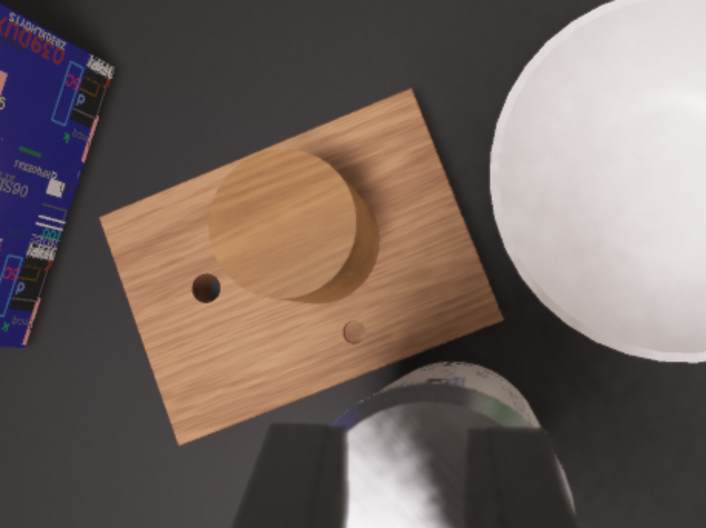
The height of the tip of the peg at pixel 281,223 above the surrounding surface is 0.051m.
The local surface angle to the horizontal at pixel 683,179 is 0 degrees.
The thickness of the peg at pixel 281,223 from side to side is 0.046m.
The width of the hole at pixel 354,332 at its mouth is 0.009m.
